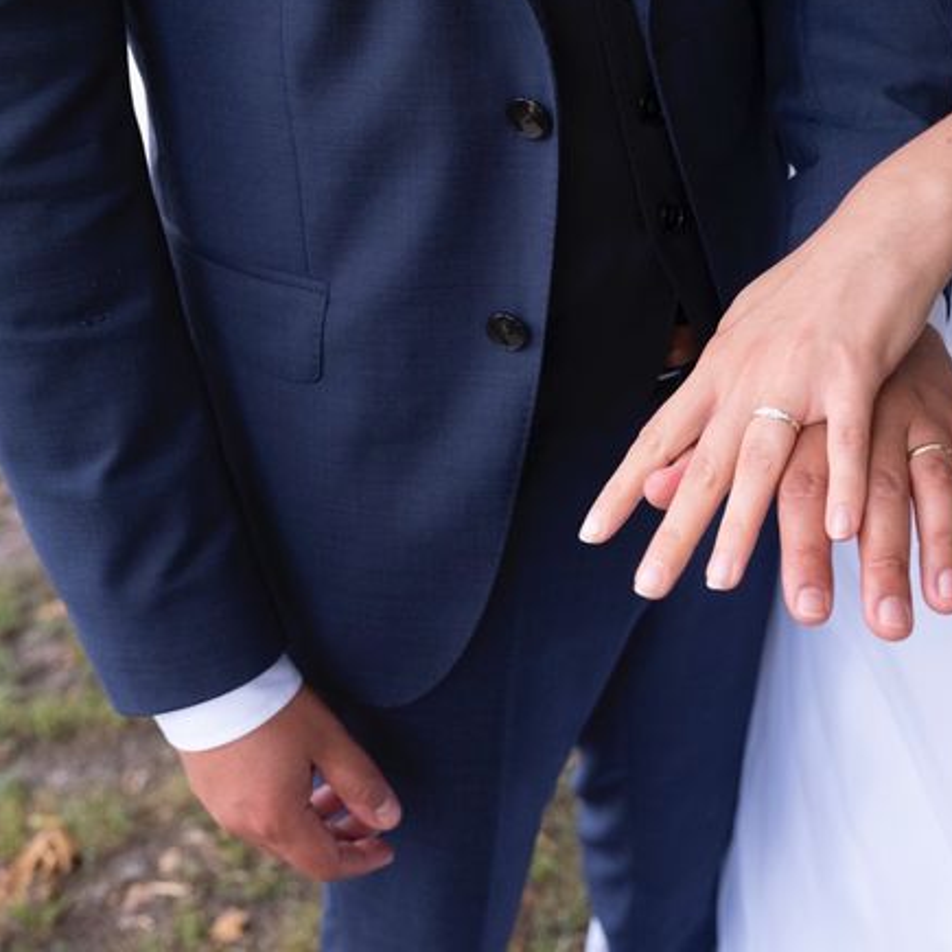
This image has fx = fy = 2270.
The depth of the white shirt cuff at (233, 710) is one hundred forty-three centimetres.
